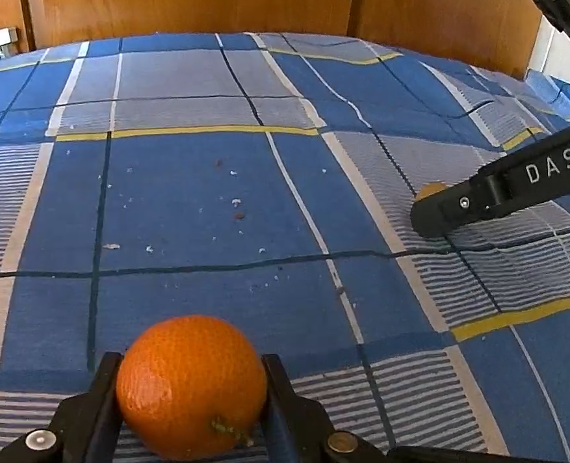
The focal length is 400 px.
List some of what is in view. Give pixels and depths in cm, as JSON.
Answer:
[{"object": "orange", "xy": [193, 387], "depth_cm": 8.3}, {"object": "checked blue cloth", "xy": [180, 198], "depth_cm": 18.6}]

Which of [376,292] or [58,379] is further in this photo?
[376,292]

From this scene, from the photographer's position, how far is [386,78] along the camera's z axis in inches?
14.68

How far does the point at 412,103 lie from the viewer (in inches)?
13.27

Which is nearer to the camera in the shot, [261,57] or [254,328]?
[254,328]

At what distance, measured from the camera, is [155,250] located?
0.158 m

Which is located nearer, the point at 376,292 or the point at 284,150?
the point at 376,292

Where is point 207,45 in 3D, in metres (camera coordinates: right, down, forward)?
(-0.067, -0.181, 0.354)

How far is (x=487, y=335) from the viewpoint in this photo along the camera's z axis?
0.157 metres

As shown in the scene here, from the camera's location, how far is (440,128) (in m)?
0.307

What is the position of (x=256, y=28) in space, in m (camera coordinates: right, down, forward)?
(-0.023, -0.243, 0.439)

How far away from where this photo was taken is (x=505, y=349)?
15.2cm

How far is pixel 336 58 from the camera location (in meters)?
0.388

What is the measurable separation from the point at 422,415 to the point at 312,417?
62mm

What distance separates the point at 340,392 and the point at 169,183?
12.8 cm

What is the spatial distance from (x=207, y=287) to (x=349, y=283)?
59 millimetres

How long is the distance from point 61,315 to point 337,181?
6.10 inches

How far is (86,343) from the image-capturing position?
11.9cm
